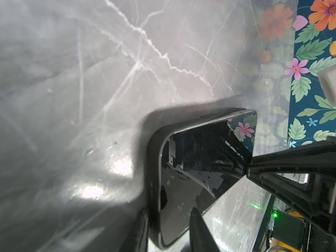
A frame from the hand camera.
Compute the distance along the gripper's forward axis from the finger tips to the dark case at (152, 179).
8 millimeters
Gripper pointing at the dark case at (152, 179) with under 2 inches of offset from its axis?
yes
